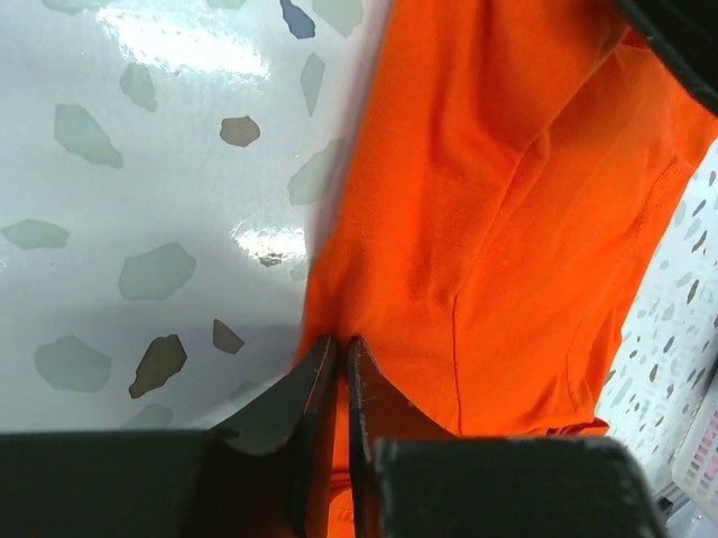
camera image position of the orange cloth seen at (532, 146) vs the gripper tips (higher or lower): Higher.
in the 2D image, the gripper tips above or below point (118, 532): Above.
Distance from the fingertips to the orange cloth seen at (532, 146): 97 mm.
